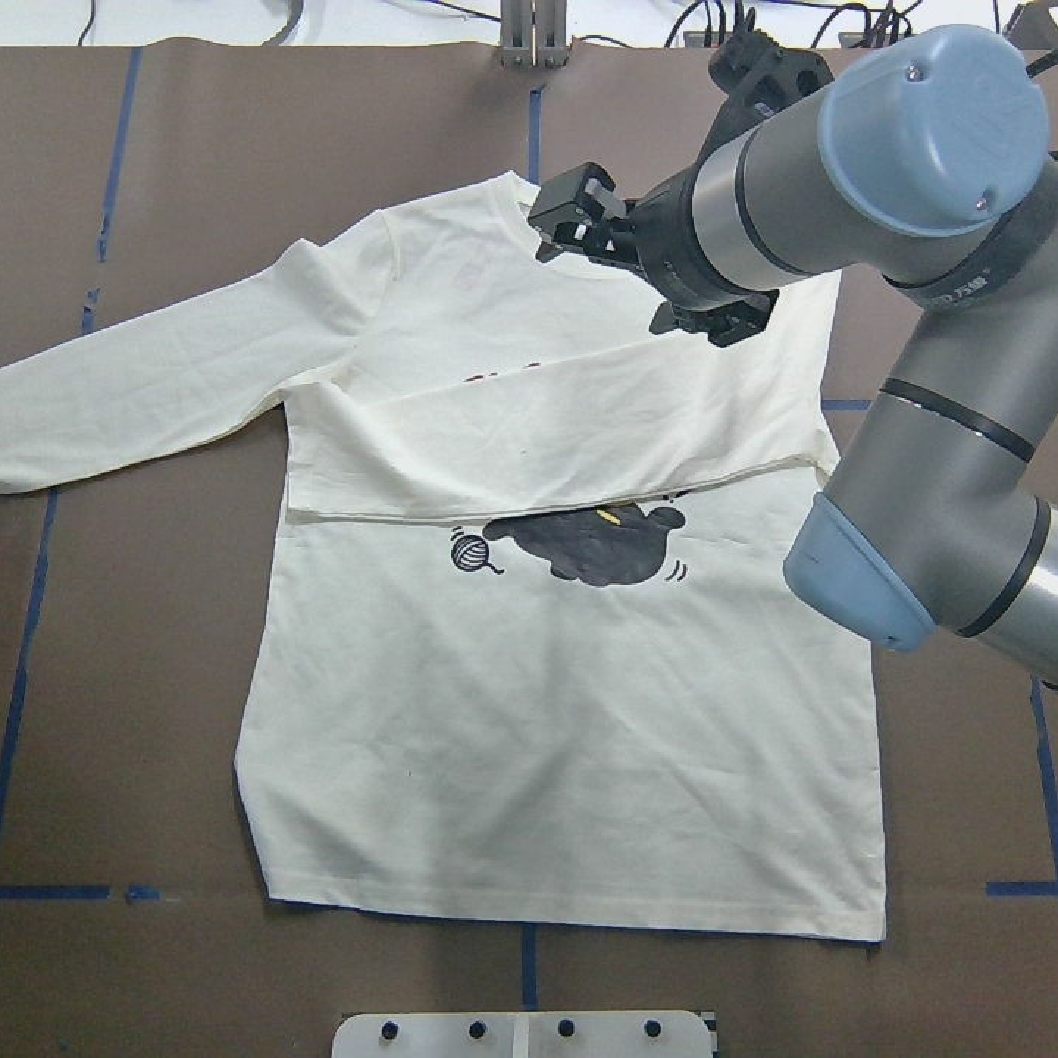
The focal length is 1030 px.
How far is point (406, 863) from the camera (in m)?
0.76
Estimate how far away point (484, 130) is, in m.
1.00
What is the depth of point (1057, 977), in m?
0.74
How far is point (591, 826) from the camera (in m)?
0.77
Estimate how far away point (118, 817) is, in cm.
77.0
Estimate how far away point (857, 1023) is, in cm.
73.0
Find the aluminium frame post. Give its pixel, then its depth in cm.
(532, 33), 99.0 cm
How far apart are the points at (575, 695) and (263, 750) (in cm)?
24.1
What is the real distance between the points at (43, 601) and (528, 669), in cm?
39.5
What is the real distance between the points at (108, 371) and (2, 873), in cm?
41.7
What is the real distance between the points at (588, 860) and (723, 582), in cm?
24.1
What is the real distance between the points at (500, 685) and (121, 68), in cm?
73.5
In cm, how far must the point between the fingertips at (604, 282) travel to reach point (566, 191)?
10.6
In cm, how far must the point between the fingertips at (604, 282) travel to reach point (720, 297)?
15.3
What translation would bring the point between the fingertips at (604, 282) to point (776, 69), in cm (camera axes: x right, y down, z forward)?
8.2, -7.4, -14.9
